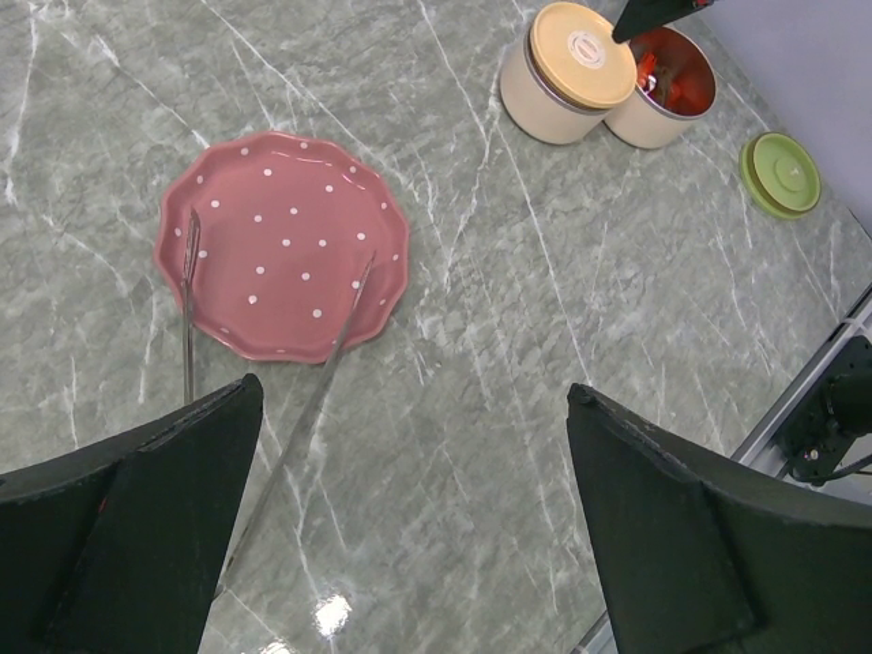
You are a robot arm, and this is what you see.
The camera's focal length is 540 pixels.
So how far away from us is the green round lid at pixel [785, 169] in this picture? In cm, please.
64.3
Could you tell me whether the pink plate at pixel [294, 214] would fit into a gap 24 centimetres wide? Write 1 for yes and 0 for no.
1
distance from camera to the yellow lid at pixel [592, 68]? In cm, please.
50.8
